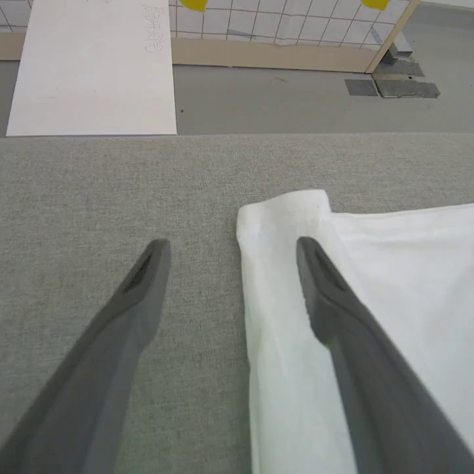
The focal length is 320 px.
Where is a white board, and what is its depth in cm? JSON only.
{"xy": [95, 70], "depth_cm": 48.5}
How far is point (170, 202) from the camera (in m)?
0.177
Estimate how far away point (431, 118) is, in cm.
74.6
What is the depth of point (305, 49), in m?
0.695
